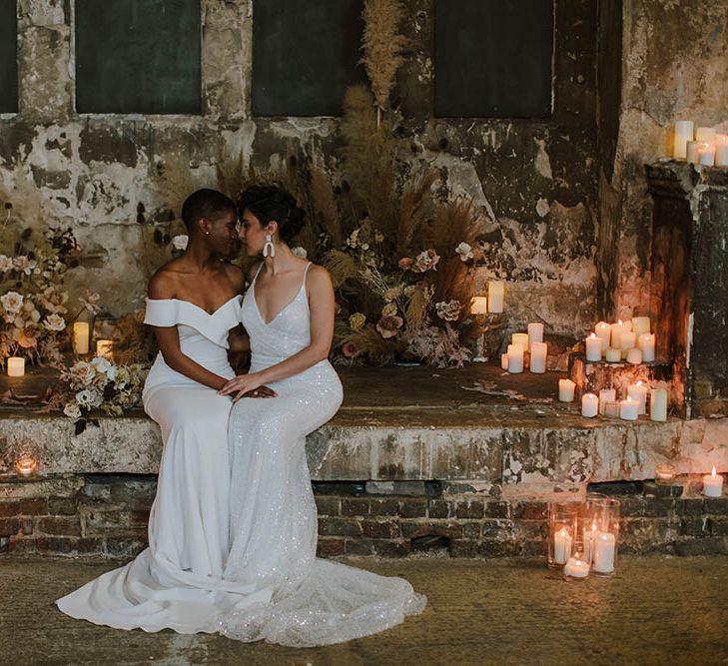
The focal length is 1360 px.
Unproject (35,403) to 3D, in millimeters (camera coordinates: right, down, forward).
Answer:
(-1516, 327, 6266)

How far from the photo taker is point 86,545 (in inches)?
235

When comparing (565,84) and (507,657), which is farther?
(565,84)

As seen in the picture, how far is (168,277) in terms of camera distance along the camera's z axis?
602cm

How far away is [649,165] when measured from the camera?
22.1ft

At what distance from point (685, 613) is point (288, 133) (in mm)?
3670

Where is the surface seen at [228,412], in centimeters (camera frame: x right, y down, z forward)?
(-57, 33, 566)

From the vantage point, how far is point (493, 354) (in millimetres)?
7770

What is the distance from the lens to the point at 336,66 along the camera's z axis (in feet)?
25.1

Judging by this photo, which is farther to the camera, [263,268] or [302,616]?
[263,268]

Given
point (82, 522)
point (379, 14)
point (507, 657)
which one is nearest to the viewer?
point (507, 657)

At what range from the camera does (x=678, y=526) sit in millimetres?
6039

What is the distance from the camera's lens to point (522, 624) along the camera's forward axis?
5152 millimetres

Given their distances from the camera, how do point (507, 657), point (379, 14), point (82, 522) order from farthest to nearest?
1. point (379, 14)
2. point (82, 522)
3. point (507, 657)

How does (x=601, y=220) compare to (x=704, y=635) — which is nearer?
(x=704, y=635)

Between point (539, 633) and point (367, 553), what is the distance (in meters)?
1.10

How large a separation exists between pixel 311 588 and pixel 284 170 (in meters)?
2.97

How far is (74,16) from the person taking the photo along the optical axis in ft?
24.7

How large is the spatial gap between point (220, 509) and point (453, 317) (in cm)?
223

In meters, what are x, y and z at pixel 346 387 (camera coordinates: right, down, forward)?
(-0.09, 0.27, 6.74)

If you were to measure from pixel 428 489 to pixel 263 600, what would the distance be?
1103 mm

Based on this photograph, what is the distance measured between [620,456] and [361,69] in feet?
9.31

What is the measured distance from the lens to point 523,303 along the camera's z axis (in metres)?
7.82
